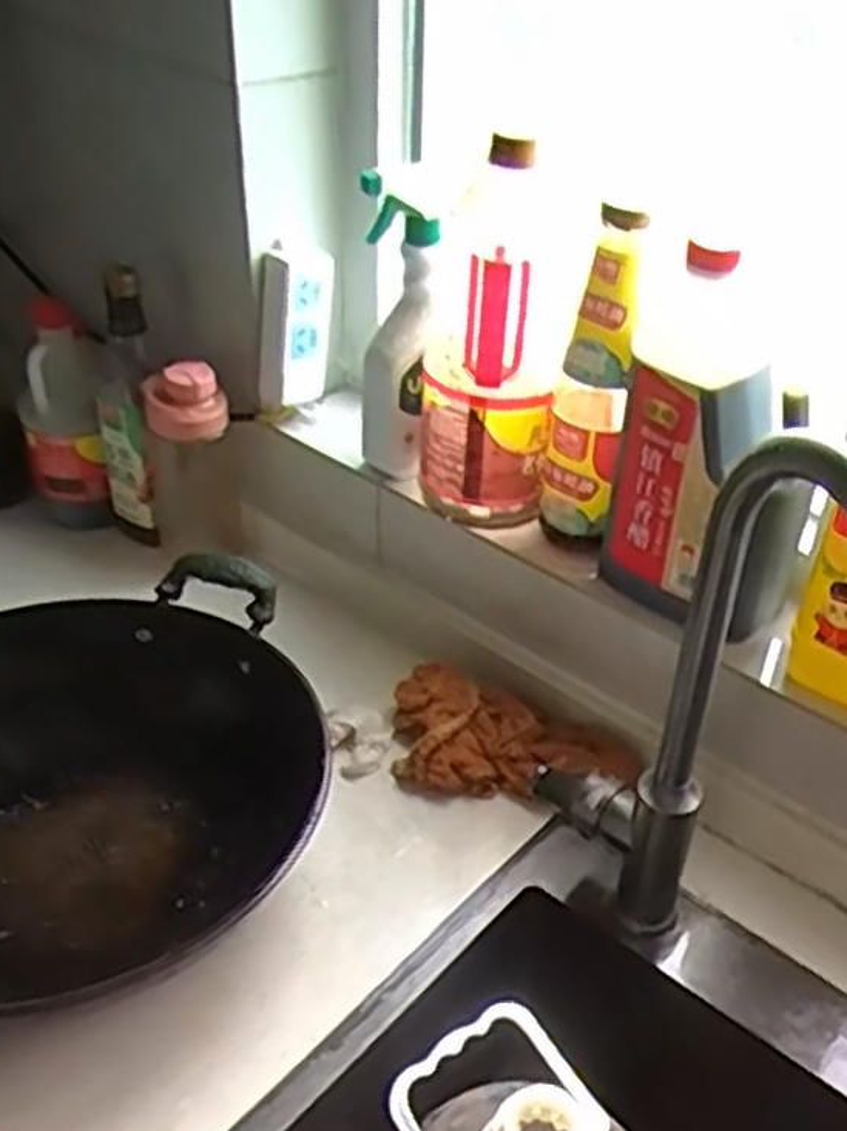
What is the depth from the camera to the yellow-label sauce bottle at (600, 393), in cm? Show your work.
Edges: (623, 205), (566, 540)
Actual size parallel to the image plane ≈ 25.3 cm
Apparent size = √((623 − 566)² + (540 − 205)²) = 340 px
Focal length ≈ 1070 px
Depth = focal length × actual size ÷ apparent size = 1070 × 25.3 ÷ 340 = 79.6 cm
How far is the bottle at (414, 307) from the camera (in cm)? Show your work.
Edges: (402, 166), (406, 481)
Actual size parallel to the image plane ≈ 25.6 cm
Apparent size = √((406 − 402)² + (481 − 166)²) = 315 px
Depth = focal length × actual size ÷ apparent size = 1070 × 25.6 ÷ 315 = 87.0 cm
